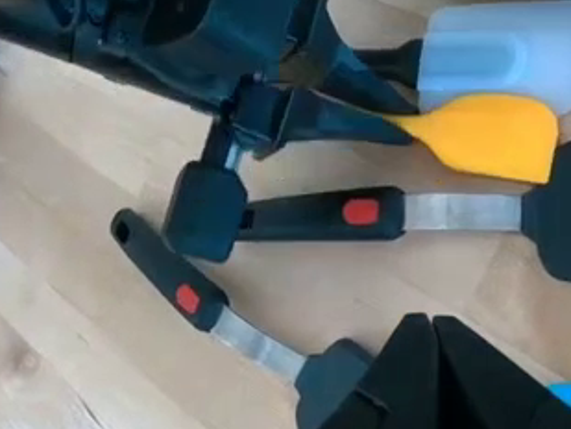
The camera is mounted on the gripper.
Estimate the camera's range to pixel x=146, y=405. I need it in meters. 0.395
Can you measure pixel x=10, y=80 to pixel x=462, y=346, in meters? 0.524
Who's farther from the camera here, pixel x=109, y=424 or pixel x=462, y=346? pixel x=109, y=424
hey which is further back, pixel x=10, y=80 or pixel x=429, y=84 pixel x=10, y=80
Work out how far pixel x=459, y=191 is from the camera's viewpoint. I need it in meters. 0.289
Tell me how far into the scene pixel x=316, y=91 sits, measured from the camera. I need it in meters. 0.298
